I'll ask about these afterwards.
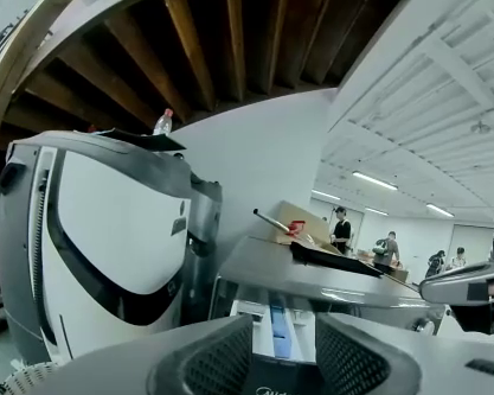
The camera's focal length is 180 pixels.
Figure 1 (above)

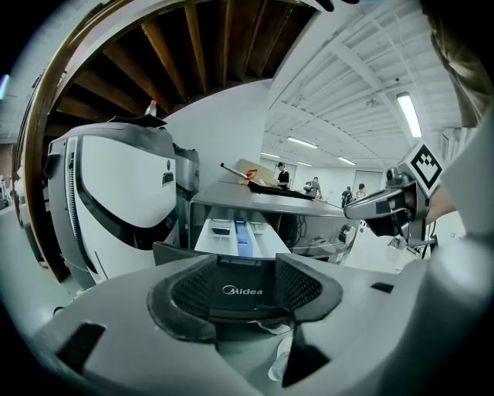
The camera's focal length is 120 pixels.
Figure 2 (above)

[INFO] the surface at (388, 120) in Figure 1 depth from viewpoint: 1.85 m.
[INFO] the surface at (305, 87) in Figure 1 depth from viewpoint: 1.65 m.
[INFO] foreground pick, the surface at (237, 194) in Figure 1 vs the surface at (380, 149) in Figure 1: The surface at (237, 194) in Figure 1.
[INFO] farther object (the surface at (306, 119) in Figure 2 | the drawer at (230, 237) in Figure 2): The surface at (306, 119) in Figure 2.
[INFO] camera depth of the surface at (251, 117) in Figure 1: 1.70 m.
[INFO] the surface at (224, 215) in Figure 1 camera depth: 1.70 m.
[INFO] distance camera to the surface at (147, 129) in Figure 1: 1.58 m.
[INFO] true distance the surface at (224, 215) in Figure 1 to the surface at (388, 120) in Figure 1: 2.37 m.
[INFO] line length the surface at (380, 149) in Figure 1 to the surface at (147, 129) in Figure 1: 3.25 m.
